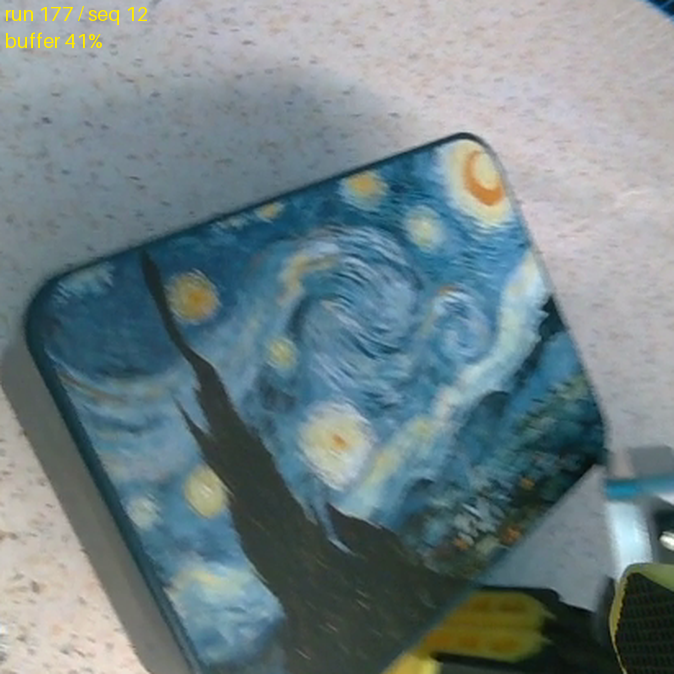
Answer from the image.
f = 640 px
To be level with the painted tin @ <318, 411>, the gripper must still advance 3.1 inches.
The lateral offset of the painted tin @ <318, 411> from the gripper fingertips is 0.2 inches to the right.
